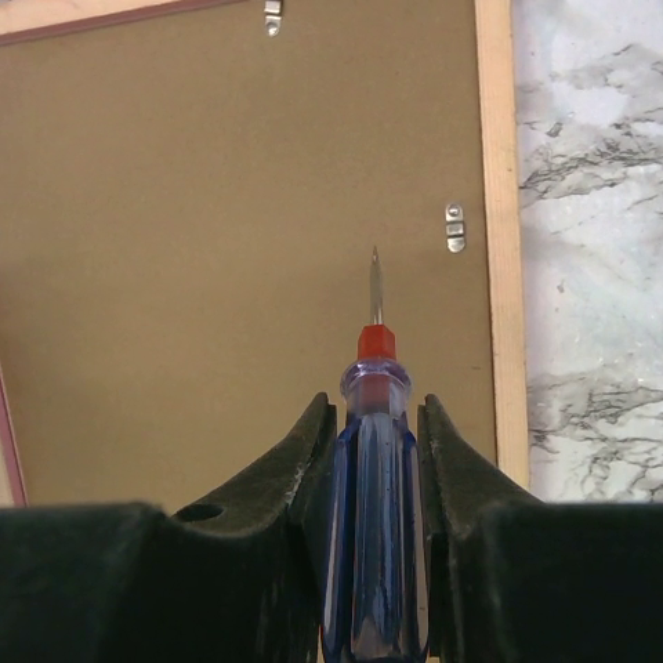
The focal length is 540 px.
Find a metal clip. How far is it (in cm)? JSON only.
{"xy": [456, 241], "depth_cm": 26.5}
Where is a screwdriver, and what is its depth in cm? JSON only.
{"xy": [373, 620], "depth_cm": 8.8}
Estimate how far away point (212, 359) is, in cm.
30.3
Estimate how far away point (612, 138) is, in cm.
25.0
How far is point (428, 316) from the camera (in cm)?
27.4
